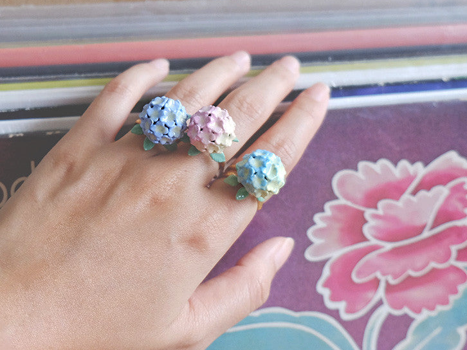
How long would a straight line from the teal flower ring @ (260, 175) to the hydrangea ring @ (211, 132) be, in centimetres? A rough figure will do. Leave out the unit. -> 3
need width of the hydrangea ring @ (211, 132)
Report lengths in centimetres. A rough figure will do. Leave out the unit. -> 2
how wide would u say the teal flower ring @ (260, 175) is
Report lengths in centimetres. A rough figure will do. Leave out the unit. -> 2
